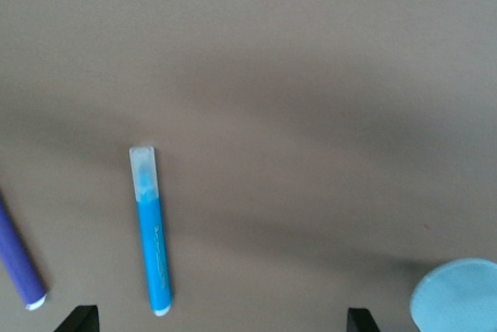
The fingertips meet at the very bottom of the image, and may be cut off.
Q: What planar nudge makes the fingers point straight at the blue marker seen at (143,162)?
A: 6.1 cm to the left and 4.8 cm up should do it.
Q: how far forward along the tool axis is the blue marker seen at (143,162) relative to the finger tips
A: Roughly 11.6 cm ahead of the tips.
